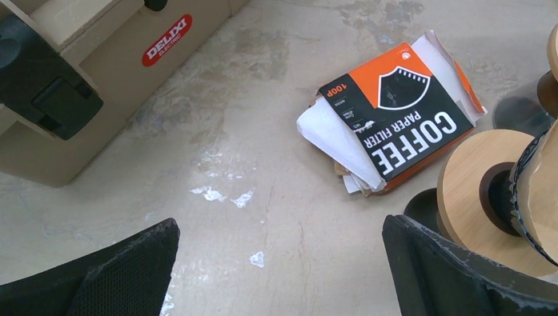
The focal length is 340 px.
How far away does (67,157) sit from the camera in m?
0.371

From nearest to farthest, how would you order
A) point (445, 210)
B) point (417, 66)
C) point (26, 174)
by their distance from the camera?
point (445, 210)
point (26, 174)
point (417, 66)

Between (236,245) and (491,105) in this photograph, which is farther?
(491,105)

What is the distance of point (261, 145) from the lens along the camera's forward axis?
16.70 inches

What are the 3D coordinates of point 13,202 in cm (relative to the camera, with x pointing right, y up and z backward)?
(-29.6, -4.9, -40.4)

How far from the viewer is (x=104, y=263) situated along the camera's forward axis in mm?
94

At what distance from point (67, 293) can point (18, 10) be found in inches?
9.54

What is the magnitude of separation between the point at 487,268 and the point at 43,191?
0.454 metres

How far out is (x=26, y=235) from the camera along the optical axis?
0.392 meters

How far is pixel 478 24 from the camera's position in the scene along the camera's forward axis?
1.585 feet

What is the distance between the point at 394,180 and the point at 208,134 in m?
0.227

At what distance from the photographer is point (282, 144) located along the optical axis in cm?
42.4

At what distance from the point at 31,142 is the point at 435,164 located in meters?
0.423

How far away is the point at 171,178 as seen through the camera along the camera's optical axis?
411 millimetres

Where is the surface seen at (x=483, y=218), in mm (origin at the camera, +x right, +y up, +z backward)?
(157, -47, -251)

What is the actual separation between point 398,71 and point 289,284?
0.273 meters

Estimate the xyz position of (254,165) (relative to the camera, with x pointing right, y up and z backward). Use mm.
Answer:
(-29, -9, -416)

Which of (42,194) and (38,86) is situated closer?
(38,86)

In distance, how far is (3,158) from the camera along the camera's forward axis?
307 millimetres

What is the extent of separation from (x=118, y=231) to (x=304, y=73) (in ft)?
0.964

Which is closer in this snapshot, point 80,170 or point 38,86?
point 38,86

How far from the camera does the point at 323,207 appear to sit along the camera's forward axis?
15.70 inches

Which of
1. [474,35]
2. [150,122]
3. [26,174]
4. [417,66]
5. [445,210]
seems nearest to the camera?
[445,210]
